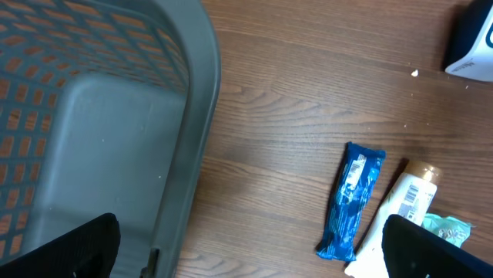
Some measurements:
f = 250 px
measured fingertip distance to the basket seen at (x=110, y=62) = 32.6cm
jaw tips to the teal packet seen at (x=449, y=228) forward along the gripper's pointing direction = 21.0cm
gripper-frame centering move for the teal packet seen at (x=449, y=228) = right: 30.8cm, down: 21.4cm
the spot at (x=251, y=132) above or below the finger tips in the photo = above
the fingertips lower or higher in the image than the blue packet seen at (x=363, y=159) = lower
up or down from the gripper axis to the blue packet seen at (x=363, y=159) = down
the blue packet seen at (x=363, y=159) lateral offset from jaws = right: 18.0cm
